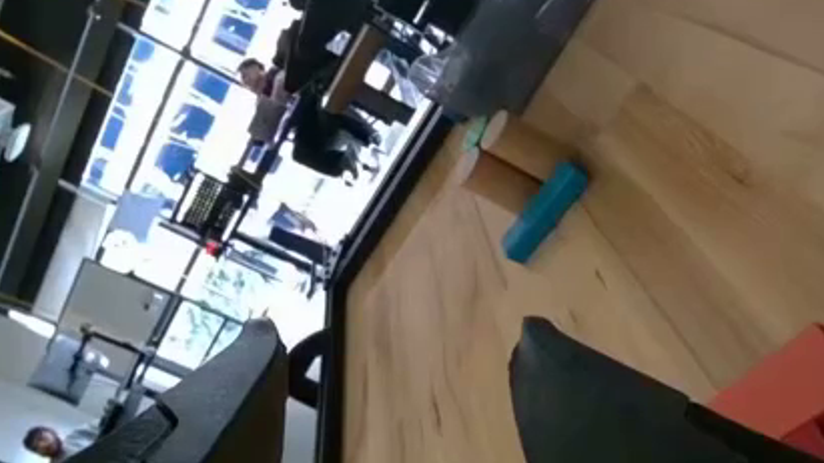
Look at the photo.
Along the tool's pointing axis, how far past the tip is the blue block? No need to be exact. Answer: ~29 cm
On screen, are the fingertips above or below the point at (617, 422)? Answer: above
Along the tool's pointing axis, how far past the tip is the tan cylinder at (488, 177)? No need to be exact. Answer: ~35 cm
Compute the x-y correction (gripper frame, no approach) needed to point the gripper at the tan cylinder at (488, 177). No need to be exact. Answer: 10 cm to the right and 6 cm down
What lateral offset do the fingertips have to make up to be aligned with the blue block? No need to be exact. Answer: 13 cm to the right
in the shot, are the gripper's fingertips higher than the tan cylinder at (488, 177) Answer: no
